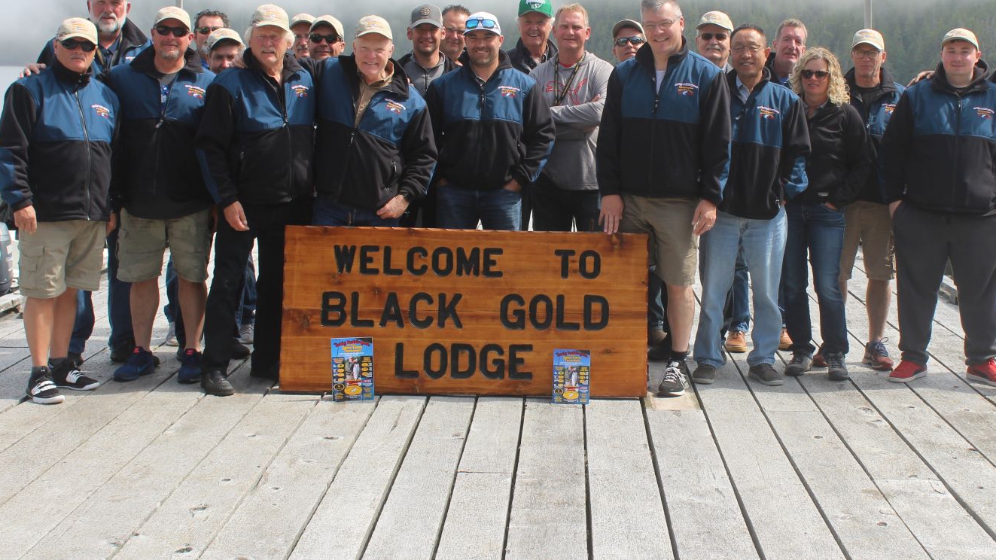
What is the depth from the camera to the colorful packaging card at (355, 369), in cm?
521.1
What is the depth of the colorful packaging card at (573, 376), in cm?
522.3
